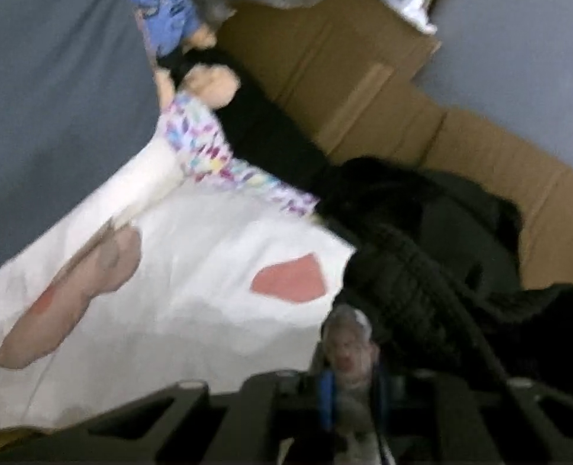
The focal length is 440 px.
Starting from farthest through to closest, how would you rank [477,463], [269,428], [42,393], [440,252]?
[440,252] → [42,393] → [269,428] → [477,463]

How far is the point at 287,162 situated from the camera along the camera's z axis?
576mm

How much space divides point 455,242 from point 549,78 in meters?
0.264

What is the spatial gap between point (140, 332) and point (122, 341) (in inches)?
0.67

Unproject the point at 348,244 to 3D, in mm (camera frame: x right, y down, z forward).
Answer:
(69, 13, 486)

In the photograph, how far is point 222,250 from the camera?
1.278 ft

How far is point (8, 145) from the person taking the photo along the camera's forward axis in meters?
0.256

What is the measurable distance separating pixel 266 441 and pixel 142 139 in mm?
365

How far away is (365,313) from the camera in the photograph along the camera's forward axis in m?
0.144

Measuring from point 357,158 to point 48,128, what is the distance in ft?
1.265

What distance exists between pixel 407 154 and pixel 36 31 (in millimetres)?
482

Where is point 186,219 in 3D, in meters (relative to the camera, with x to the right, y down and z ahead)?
(-0.094, -0.013, 0.401)

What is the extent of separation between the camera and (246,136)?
582 mm

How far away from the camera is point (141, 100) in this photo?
37.2 cm

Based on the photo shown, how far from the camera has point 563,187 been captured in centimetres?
49.1

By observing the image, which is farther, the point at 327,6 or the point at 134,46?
the point at 327,6

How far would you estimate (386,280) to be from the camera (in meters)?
0.149

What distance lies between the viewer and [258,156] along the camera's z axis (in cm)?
57.7

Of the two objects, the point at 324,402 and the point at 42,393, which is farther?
the point at 42,393

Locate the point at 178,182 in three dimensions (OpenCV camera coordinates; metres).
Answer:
(-0.113, -0.052, 0.444)

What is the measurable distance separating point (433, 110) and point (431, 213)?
6.41 inches

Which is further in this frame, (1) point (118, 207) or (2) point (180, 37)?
(2) point (180, 37)

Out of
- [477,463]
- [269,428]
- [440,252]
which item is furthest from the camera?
[440,252]
